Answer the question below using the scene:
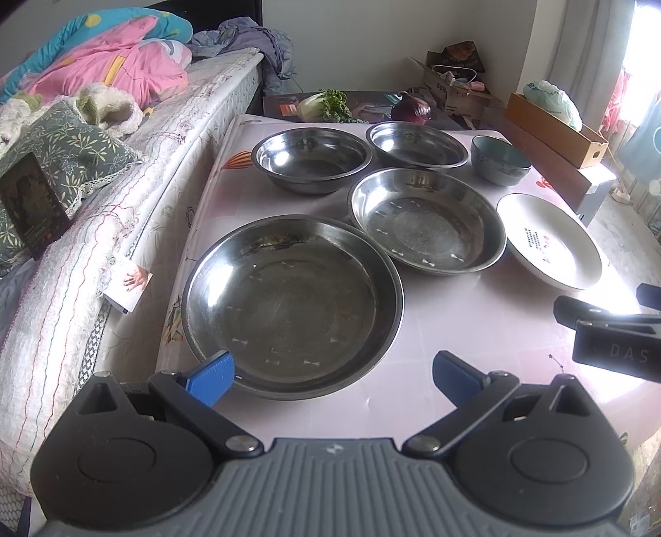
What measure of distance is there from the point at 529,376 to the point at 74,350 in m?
0.436

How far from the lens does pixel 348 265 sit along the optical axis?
312 mm

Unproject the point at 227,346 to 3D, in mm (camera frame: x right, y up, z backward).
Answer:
(-96, -57, -262)

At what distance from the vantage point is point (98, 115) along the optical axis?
0.405 meters

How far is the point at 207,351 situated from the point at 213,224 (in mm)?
194

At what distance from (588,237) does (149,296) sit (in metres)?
0.671

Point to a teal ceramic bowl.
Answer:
(500, 159)

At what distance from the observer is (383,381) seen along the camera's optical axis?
0.254 meters

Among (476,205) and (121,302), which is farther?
(476,205)

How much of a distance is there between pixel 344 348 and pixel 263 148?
0.315m

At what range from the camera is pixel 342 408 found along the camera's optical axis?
0.783 ft

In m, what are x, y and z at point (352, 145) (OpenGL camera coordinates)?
(0.029, 0.207, -0.432)

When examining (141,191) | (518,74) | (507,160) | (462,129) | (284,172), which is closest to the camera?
(141,191)

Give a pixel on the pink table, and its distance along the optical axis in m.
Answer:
(475,331), 0.286 m

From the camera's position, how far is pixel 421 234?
365mm

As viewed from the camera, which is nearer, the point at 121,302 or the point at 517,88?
the point at 121,302

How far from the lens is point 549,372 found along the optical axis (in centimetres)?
25.4

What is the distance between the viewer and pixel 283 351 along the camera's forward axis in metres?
0.264

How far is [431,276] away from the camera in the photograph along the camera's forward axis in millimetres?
328

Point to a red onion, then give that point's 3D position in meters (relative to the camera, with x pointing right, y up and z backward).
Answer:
[411,108], at (0.189, 0.420, -0.644)

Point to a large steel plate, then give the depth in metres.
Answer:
(291,306), 0.294 metres
